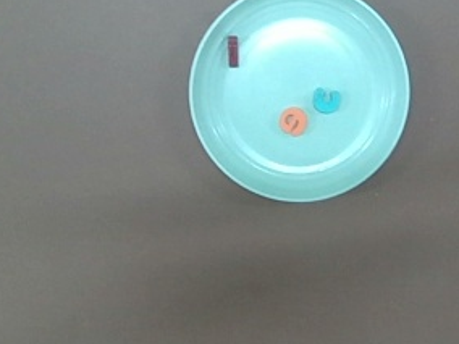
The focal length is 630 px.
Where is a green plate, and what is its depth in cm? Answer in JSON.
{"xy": [307, 36], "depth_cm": 57.1}
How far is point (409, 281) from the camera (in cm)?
62.0
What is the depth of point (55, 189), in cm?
59.3
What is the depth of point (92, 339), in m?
0.62
